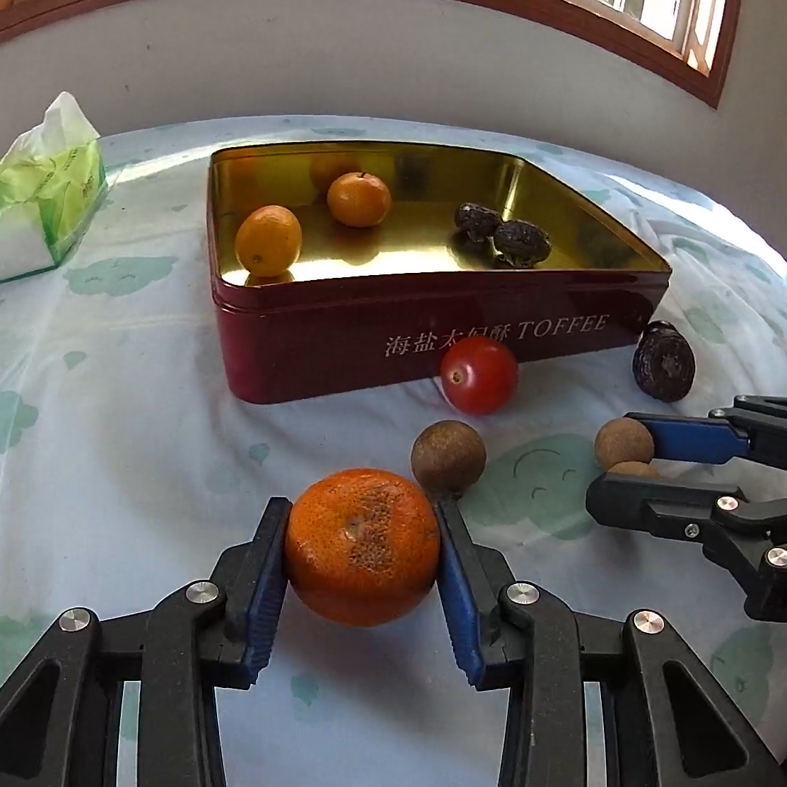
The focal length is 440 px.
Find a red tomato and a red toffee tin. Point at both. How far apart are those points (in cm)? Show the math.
Red tomato: at (478, 369), depth: about 15.5 cm
Red toffee tin: at (372, 305), depth: about 14.5 cm
Gap in the image plane: about 4.4 cm
Depth gap = 15.5 - 14.5 = 1.0 cm
Distance = sqrt(gap in the image plane^2 + depth gap^2) = sqrt(4.4^2 + 1.0^2) = 4.5 cm
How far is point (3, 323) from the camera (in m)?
0.181
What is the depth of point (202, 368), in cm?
17.2
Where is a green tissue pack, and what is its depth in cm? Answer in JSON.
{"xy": [22, 216], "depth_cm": 18.8}
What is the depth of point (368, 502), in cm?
10.1
